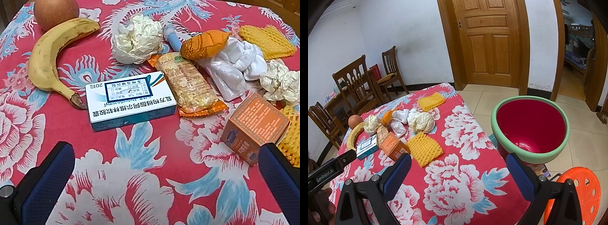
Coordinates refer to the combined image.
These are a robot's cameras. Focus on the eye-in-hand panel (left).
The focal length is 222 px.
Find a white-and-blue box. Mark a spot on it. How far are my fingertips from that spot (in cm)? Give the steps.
Where the fingertips would meet: at (167, 138), depth ≈ 13.1 cm
White-and-blue box: at (130, 103), depth ≈ 21.7 cm
Forward = object depth - fingertip depth = 21.7 - 13.1 = 8.6 cm
Right of the fingertips ≈ -3.7 cm
Down from the fingertips ≈ -1.2 cm
Distance = sqrt(forward^2 + right^2 + down^2) = sqrt(8.6^2 + (-3.7)^2 + (-1.2)^2) = 9.4 cm
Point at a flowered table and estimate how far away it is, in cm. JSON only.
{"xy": [133, 220], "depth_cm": 15.6}
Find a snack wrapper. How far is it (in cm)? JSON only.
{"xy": [191, 84], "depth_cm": 24.5}
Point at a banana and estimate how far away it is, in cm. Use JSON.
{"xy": [51, 58], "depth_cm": 24.5}
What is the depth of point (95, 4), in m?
0.39
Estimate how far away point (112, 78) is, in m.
0.27
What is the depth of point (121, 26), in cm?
26.0
